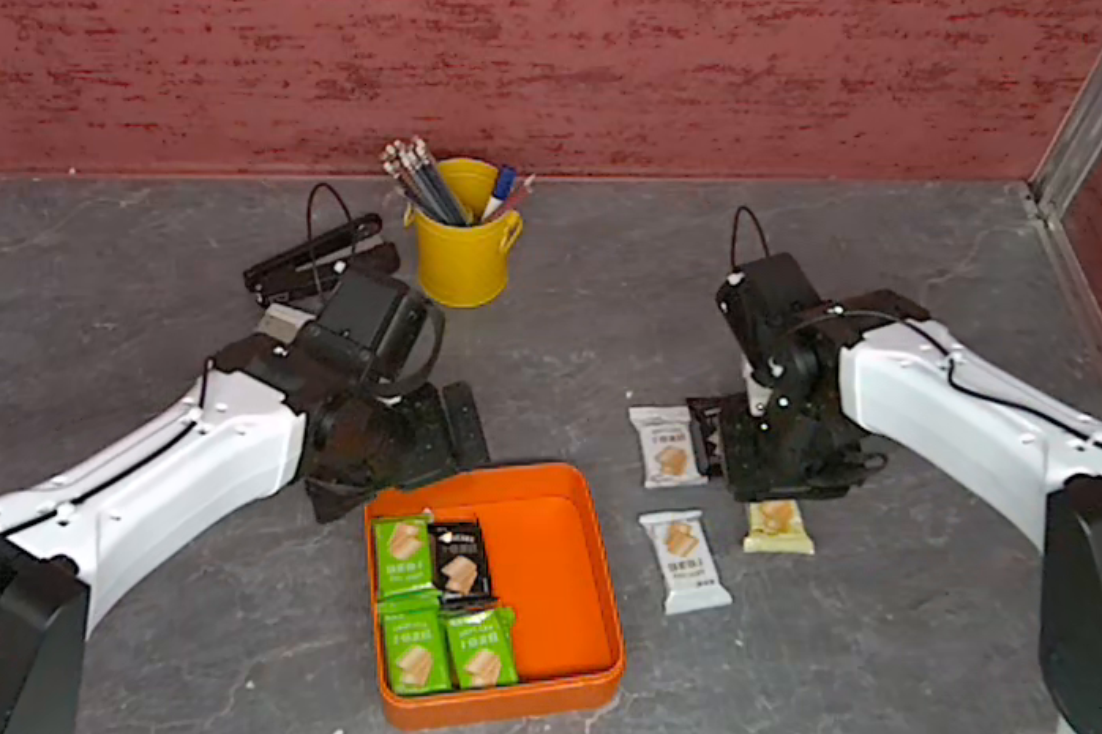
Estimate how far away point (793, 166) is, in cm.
126.5
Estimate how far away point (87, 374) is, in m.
1.07
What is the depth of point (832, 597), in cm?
94.2
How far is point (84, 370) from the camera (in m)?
1.07
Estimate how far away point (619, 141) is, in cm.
123.3
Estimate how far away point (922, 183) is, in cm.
124.6
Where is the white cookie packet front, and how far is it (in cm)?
(679, 553), 94.8 cm
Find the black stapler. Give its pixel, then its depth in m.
(348, 254), 1.140 m
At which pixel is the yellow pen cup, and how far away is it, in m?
(463, 259), 1.093 m
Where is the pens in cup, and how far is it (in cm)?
(414, 171), 101.9 cm
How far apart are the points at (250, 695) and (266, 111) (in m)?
0.59
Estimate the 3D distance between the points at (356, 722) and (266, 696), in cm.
7.3
